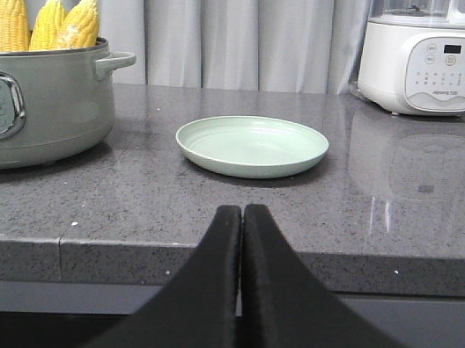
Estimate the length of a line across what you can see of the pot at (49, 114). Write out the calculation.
Actual size ≈ 12.2 cm
Opposite edges: (42, 51), (54, 160)
Size in the image = √((54 - 42)² + (160 - 51)²) = 110 px
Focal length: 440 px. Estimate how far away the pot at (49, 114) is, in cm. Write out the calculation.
Depth = focal length · actual size / size in the image = 440 · 12.2 / 110 = 48.8 cm
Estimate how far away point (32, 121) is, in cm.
45.9
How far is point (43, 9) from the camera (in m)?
0.609
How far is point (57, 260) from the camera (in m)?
0.372
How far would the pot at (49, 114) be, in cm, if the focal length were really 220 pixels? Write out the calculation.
Depth = focal length · actual size / size in the image = 220 · 12.2 / 110 = 24.4 cm
